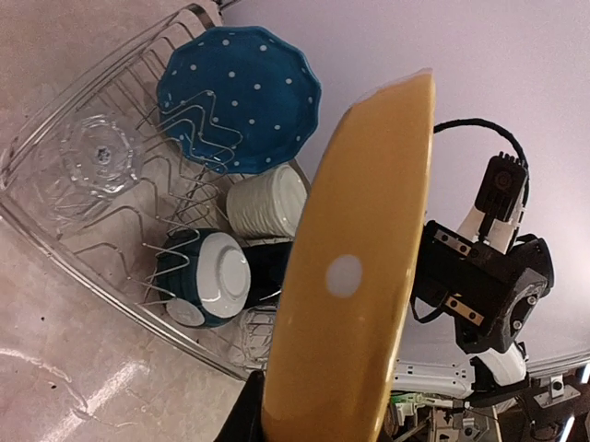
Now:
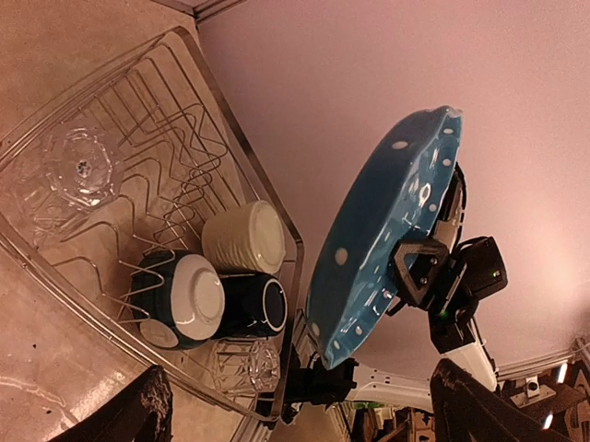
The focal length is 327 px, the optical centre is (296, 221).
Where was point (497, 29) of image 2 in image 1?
[523, 12]
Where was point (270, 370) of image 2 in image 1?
hidden
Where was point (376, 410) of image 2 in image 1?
[398, 405]
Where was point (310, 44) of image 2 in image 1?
[334, 28]
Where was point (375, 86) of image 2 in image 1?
[401, 69]
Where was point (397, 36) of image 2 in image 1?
[422, 19]
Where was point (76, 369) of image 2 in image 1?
[84, 345]
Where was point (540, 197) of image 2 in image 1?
[570, 187]
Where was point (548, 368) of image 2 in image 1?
[572, 368]
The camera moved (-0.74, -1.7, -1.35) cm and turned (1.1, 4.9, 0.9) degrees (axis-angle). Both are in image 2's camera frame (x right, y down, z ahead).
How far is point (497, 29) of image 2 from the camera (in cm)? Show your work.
In image 1: (523, 12)
Lens distortion: too large to triangulate
Depth: about 46.8 cm
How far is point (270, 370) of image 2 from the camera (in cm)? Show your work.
In image 1: hidden, so can't triangulate
Depth: about 37.6 cm
